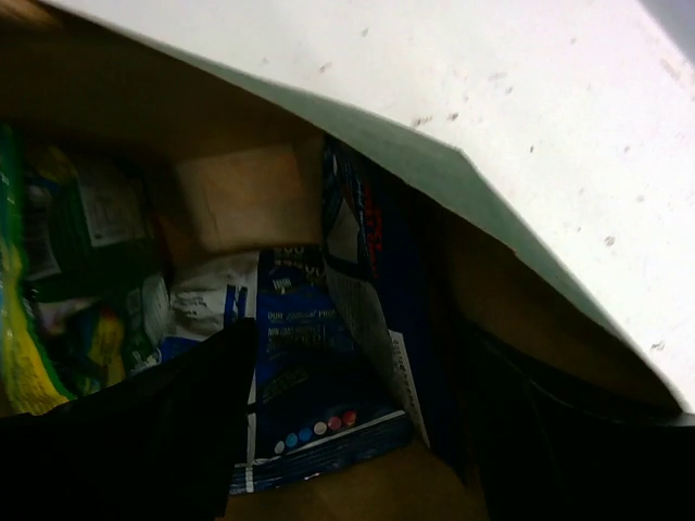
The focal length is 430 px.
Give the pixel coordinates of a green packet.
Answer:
[38, 316]

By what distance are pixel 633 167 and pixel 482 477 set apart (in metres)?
0.340

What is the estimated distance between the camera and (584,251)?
13.42 inches

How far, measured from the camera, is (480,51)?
0.362 metres

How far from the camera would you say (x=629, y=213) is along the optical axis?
1.134 ft

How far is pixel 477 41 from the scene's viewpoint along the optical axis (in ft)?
1.190

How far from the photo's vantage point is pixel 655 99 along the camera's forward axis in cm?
35.9

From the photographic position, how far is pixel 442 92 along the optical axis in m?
0.356

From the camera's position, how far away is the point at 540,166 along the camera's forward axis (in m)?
0.349

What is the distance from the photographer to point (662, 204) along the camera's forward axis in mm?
347

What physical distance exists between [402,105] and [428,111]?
2.2 centimetres

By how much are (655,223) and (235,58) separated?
0.374 metres

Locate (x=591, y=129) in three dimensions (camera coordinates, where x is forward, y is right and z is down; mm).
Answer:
(354, 197, -115)

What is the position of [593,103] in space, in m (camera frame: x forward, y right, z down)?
(0.357, 0.201, -0.139)
